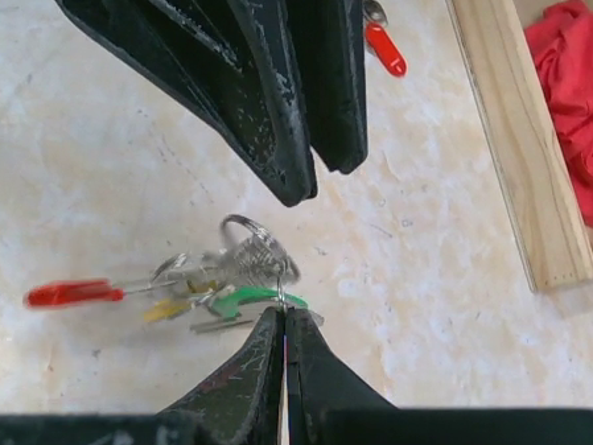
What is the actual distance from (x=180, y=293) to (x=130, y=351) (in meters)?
0.040

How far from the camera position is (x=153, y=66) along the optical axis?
13.2 cm

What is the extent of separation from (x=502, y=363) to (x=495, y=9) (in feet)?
0.960

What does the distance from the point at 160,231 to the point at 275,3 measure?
0.206 metres

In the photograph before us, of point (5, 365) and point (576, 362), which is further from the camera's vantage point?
point (576, 362)

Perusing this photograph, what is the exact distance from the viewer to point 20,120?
0.892 ft

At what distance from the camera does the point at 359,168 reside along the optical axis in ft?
1.231

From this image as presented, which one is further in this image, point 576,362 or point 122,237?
point 576,362

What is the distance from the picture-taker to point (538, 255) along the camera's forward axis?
42.0cm

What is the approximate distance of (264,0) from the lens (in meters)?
0.102

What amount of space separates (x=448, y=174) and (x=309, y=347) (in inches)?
13.37

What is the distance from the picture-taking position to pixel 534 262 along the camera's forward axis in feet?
1.391

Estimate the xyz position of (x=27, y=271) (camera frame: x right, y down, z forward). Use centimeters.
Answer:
(-13.2, 2.4, 25.2)

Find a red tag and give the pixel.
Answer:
(78, 292)

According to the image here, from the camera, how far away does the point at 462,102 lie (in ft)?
1.489

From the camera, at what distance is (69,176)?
27.5 centimetres

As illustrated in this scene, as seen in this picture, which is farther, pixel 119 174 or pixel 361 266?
pixel 361 266

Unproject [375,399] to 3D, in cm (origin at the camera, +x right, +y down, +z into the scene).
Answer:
(1.3, 2.9, 8.3)
